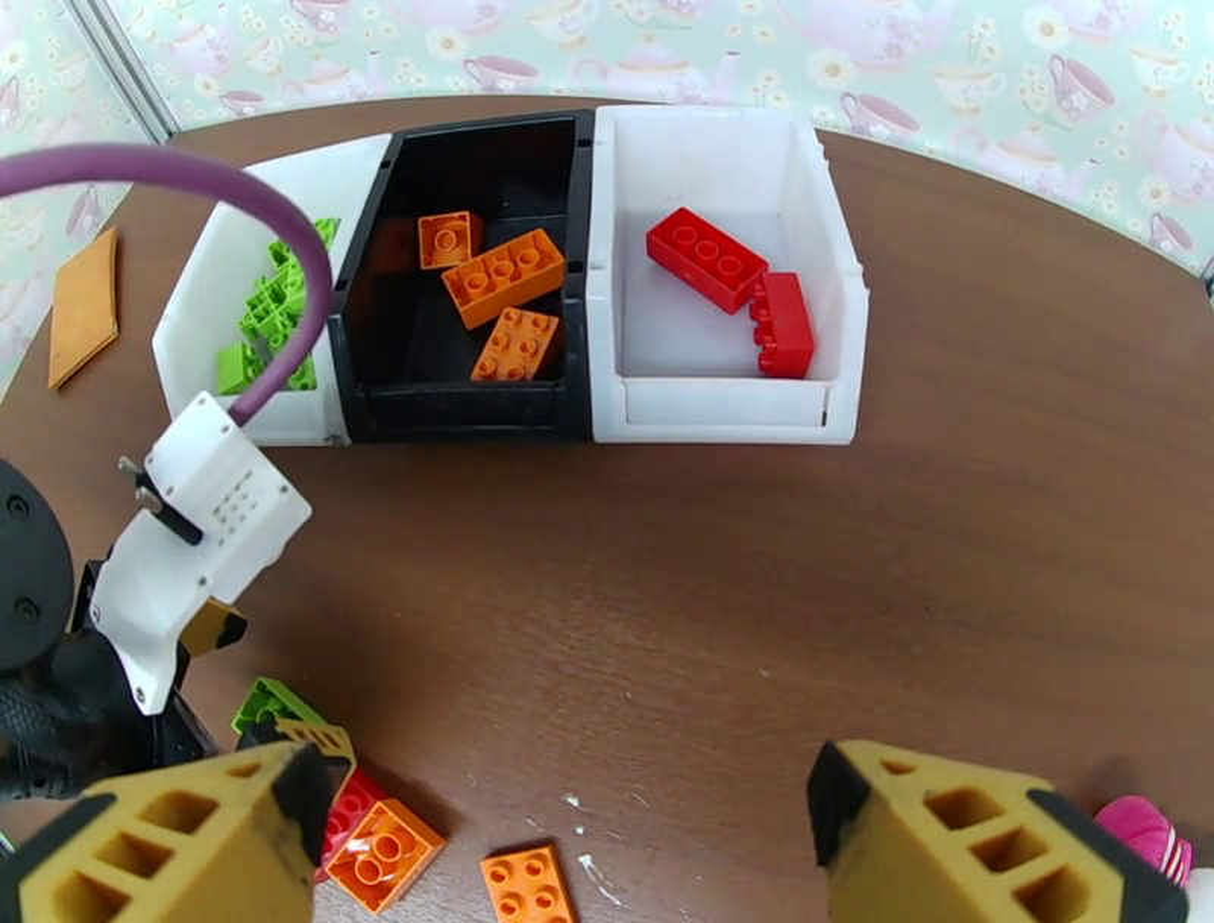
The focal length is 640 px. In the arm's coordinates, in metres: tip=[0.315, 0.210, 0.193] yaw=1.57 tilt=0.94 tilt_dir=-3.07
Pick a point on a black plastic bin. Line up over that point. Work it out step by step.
Black plastic bin: pixel (516, 170)
Spot straight below the gripper: (630, 766)
Offset right in the image: about -0.053 m
Offset up in the image: about 0.312 m
Image right, in the arm's axes = (cos(yaw), sin(yaw)) = (cos(1.57), sin(1.57)) = (0.001, 1.000)
Image up, in the arm's axes = (-sin(yaw), cos(yaw)) = (-1.000, 0.001)
Move = offset right * image right + offset up * image up = -0.053 * (0.001, 1.000) + 0.312 * (-1.000, 0.001) = (-0.312, -0.053) m
New position = tip + move = (0.315, 0.210) + (-0.312, -0.053) = (0.003, 0.157) m
Length of the move = sqrt((-0.312)^2 + (-0.053)^2) = 0.316 m
Lined up before moving (within 0.02 m)? 0.316 >= 0.02, so no
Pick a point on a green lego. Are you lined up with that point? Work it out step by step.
Green lego: pixel (272, 700)
Spot straight below the gripper: (630, 766)
Offset right in the image: about -0.164 m
Offset up in the image: about 0.020 m
Image right, in the arm's axes = (cos(yaw), sin(yaw)) = (cos(1.57), sin(1.57)) = (0.001, 1.000)
Image up, in the arm's axes = (-sin(yaw), cos(yaw)) = (-1.000, 0.001)
Move = offset right * image right + offset up * image up = -0.164 * (0.001, 1.000) + 0.020 * (-1.000, 0.001) = (-0.020, -0.164) m
New position = tip + move = (0.315, 0.210) + (-0.020, -0.164) = (0.295, 0.046) m
Length of the move = sqrt((-0.020)^2 + (-0.164)^2) = 0.165 m
Lined up (within 0.02 m)? 0.165 >= 0.02, so no
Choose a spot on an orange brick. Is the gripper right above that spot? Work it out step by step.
Orange brick: pixel (521, 270)
Spot straight below the gripper: (630, 766)
Offset right in the image: about -0.051 m
Offset up in the image: about 0.252 m
Image right, in the arm's axes = (cos(yaw), sin(yaw)) = (cos(1.57), sin(1.57)) = (0.001, 1.000)
Image up, in the arm's axes = (-sin(yaw), cos(yaw)) = (-1.000, 0.001)
Move = offset right * image right + offset up * image up = -0.051 * (0.001, 1.000) + 0.252 * (-1.000, 0.001) = (-0.252, -0.051) m
New position = tip + move = (0.315, 0.210) + (-0.252, -0.051) = (0.063, 0.159) m
Length of the move = sqrt((-0.252)^2 + (-0.051)^2) = 0.257 m
Lined up (within 0.02 m)? 0.257 >= 0.02, so no
